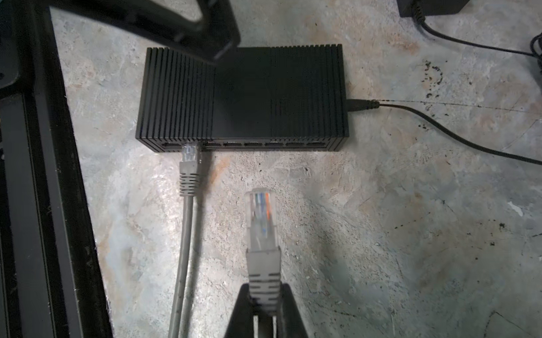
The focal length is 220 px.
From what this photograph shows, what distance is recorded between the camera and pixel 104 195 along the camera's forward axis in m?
0.17

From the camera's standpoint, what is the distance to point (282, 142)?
15.3 cm

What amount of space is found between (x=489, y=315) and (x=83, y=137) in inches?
12.24

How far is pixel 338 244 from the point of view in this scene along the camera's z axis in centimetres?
15.7

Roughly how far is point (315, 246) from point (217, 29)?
0.13 metres

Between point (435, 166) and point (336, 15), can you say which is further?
point (336, 15)

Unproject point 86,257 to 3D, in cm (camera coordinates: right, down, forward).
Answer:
(-13.3, 6.0, 15.8)

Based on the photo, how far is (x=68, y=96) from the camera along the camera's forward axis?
0.18m

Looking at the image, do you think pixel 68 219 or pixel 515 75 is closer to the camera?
pixel 68 219

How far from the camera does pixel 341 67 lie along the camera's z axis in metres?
0.15

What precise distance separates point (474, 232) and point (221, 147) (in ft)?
0.61

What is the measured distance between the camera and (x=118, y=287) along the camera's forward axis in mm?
151

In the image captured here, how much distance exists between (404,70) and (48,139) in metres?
0.29

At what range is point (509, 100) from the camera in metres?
0.18

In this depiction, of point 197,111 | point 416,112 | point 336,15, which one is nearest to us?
point 197,111

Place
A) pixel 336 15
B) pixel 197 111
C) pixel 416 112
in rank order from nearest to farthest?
pixel 197 111, pixel 416 112, pixel 336 15

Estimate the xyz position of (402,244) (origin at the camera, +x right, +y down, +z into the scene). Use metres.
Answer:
(0.090, 0.048, 0.157)

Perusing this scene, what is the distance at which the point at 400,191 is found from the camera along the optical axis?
164 mm

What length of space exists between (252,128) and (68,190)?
0.15 m

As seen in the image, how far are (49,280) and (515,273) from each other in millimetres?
316

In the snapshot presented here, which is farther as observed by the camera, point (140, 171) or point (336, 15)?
point (336, 15)

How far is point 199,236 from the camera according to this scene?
158 mm

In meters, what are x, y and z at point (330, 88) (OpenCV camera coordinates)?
(0.040, -0.051, 0.152)
